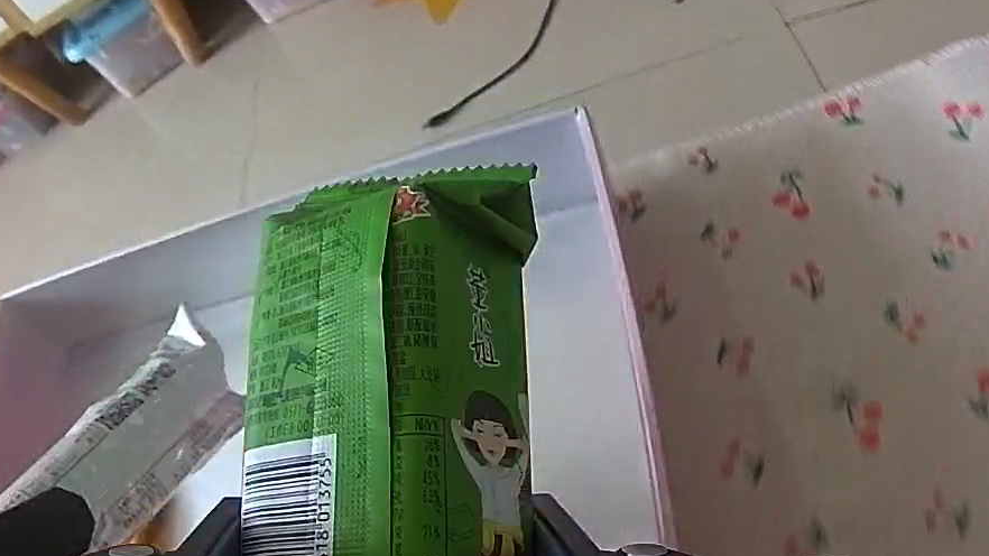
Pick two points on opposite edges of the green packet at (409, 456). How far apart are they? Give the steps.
Real size ≈ 4.2 cm
Opposite edges: (245, 459), (528, 454)
Size in pixels = √((528 - 245)² + (459 - 454)²) = 283 px
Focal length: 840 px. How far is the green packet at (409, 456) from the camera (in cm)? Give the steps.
Distance from the camera = focal length × real size / size in pixels = 840 × 4.2 / 283 = 12.5 cm
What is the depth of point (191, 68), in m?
1.093
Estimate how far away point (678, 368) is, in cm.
23.6
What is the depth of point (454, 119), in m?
0.810
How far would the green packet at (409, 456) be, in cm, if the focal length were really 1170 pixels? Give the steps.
Distance from the camera = focal length × real size / size in pixels = 1170 × 4.2 / 283 = 17.4 cm
